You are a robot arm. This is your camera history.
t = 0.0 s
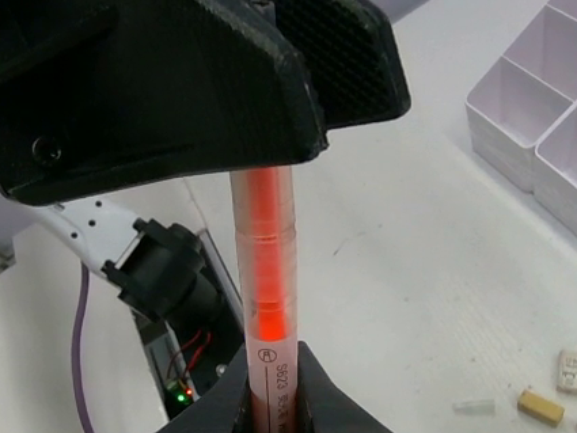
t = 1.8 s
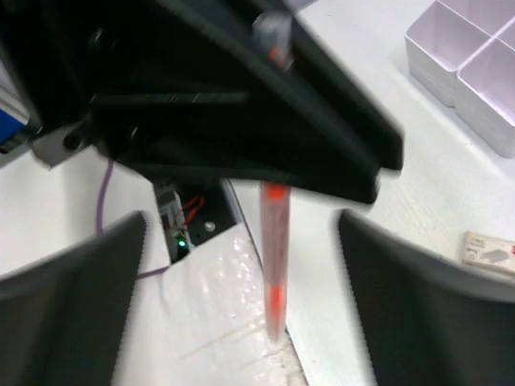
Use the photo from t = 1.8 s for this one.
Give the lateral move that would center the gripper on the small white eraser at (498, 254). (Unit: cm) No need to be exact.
right 25 centimeters
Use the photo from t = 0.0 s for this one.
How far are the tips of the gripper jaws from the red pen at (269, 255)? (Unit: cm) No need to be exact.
roughly 7 centimeters
